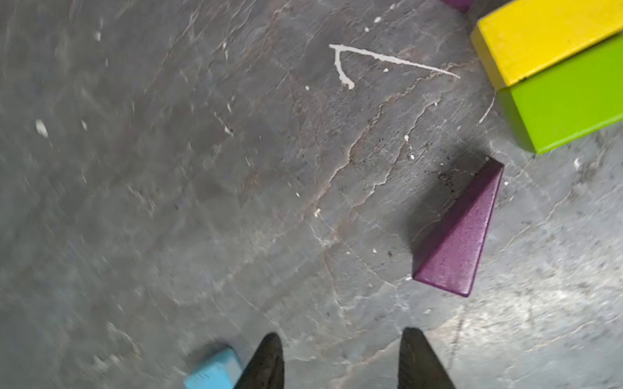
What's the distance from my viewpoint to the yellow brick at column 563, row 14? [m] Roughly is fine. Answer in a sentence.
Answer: It's about 0.14 m away.
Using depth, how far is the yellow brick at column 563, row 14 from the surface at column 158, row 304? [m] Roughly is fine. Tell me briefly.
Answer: Straight line: 0.26 m.
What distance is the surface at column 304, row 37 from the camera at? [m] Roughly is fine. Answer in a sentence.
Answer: It's roughly 0.20 m from the lens.
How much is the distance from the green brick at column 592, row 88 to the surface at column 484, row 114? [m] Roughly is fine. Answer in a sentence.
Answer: They're about 0.05 m apart.
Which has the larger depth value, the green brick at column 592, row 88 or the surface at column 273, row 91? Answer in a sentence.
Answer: The surface at column 273, row 91 is the more distant one.
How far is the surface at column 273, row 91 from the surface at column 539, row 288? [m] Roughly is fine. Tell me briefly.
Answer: Around 0.17 m.
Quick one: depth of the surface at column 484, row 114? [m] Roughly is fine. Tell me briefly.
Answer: 0.18 m, roughly.
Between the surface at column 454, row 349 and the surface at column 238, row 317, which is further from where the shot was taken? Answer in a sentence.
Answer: I'd go with the surface at column 238, row 317.
